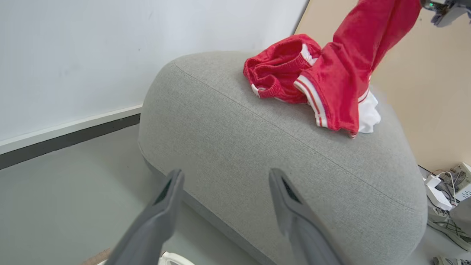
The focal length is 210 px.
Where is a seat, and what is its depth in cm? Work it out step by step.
Pixel: (247, 141)
Edges: (140, 115), (426, 222)
Size in pixels = √((426 - 140)² + (222 - 115)²) = 305 px
Actual size ≈ 53.5 cm
Depth = focal length × actual size / size in pixels = 210 × 53.5 / 305 = 36.8 cm
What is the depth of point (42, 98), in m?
0.457
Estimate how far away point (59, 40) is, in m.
0.420
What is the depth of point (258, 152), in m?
0.339
